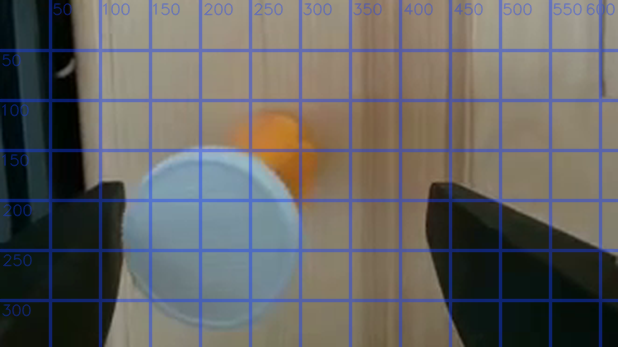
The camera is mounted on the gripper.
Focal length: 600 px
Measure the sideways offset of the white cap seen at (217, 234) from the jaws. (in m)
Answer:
left: 0.012 metres
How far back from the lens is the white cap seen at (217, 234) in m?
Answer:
0.091 metres
